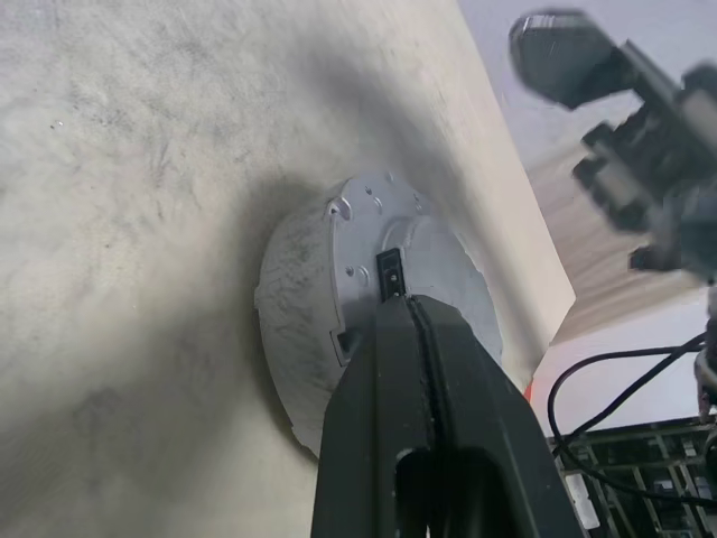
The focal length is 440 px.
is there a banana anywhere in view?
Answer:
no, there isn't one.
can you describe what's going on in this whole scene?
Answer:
a dark gripper is reaching down toward a round grey part lying on a pale, scuffed surface. another blurry, dark mechanical piece hangs in the upper right, with black cables below it.
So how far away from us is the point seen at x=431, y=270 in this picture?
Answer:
~0.135m
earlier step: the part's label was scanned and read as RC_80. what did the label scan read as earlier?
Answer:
the label was read as RC_80.
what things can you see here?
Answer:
there's a round grey part, a dark gripper, a pale scuffed surface, some black cables and a blurry dark mechanical piece.
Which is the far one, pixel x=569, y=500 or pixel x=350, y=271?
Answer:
pixel x=350, y=271
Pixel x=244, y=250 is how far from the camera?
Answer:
~0.126m
